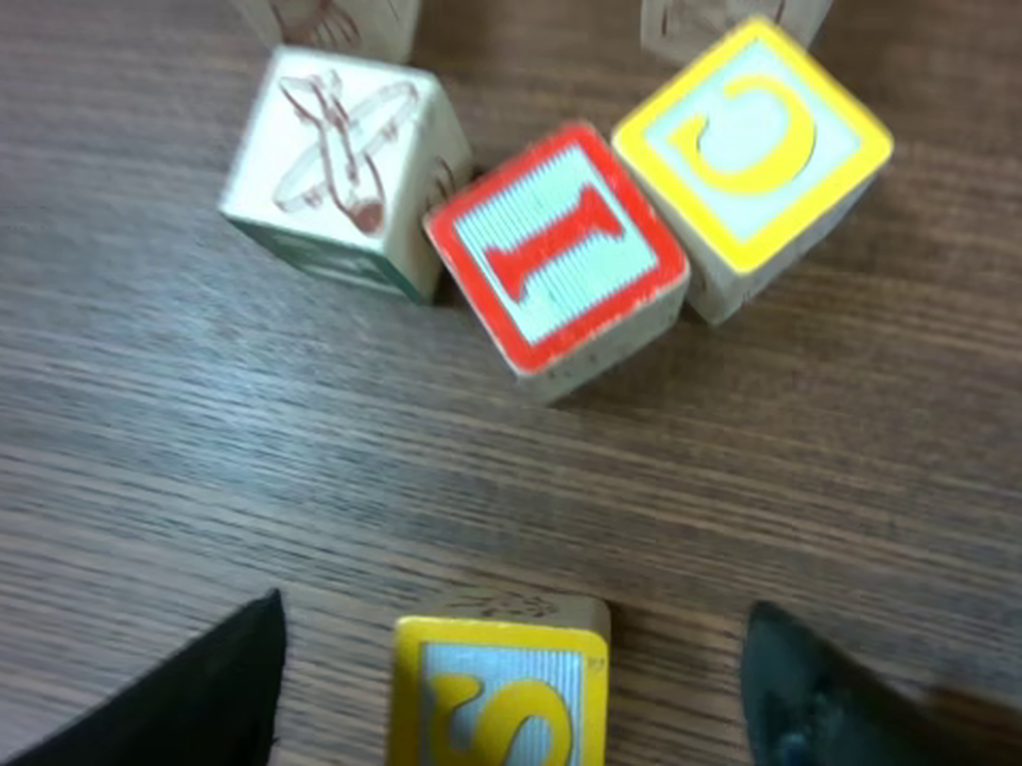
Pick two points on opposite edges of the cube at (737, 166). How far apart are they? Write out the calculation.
Actual size: about 3.2 cm
Endpoints: (671, 222), (838, 83)
Apparent size = sqrt((838 - 671)^2 + (222 - 83)^2) = 217 px
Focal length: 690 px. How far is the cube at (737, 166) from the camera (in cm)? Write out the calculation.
Distance from the camera = focal length * actual size / apparent size = 690 * 3.2 / 217 = 10.2 cm
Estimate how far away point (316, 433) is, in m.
0.135
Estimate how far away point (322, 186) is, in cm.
11.2
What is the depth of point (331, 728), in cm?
12.5
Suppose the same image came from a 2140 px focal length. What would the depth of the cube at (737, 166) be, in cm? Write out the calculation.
Distance from the camera = focal length * actual size / apparent size = 2140 * 3.2 / 217 = 31.6 cm
